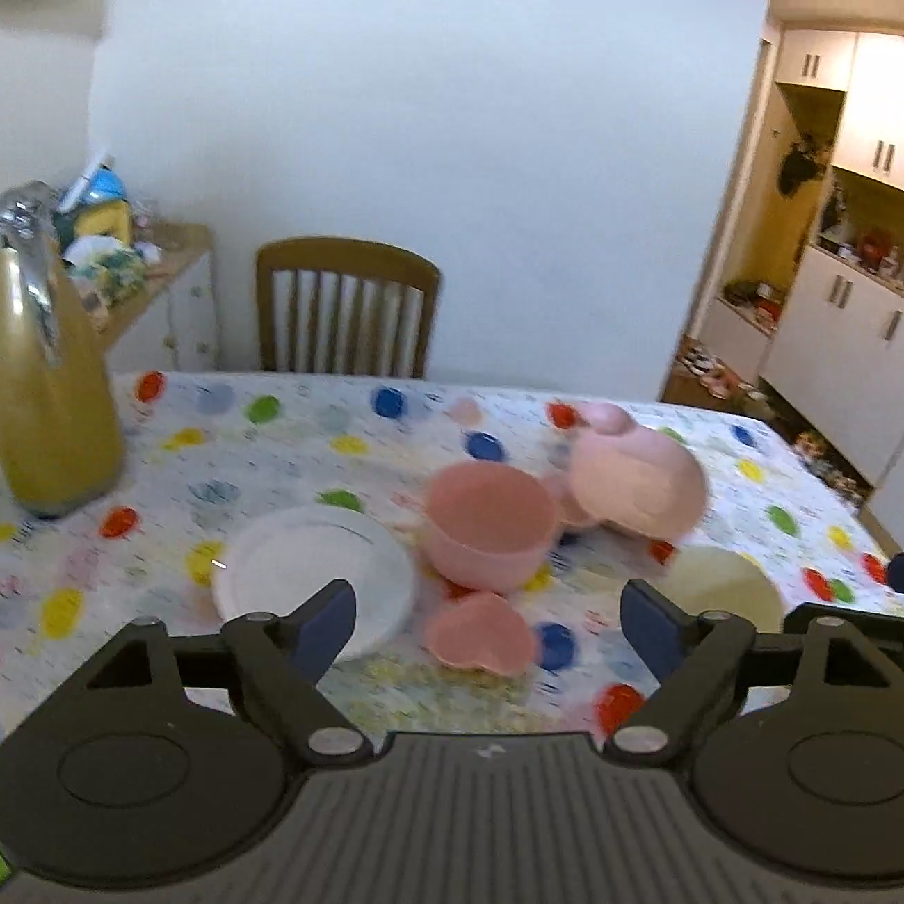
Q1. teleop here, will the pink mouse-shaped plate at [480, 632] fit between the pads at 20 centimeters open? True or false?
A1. true

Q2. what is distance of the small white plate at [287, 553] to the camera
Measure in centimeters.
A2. 39.4

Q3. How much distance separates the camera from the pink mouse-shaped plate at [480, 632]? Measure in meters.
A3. 0.357

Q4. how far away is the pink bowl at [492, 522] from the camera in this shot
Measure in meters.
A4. 0.442

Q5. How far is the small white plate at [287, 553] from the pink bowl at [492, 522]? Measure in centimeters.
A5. 17.4

